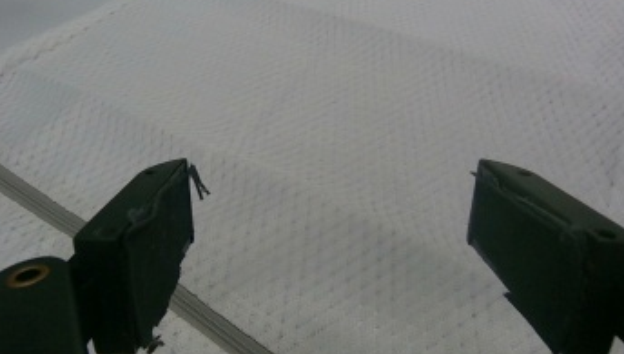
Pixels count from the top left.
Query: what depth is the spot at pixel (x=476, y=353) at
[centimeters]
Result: About 16.0 centimeters.
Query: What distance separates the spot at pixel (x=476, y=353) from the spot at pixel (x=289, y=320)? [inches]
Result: Roughly 3.0 inches.
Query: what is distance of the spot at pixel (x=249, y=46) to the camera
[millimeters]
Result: About 283 millimeters from the camera.
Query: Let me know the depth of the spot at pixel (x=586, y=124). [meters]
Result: Around 0.230 meters.
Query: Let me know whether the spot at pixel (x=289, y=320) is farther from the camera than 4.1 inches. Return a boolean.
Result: true
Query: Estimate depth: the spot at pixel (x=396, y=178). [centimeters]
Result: The spot at pixel (x=396, y=178) sits about 21.0 centimeters away.
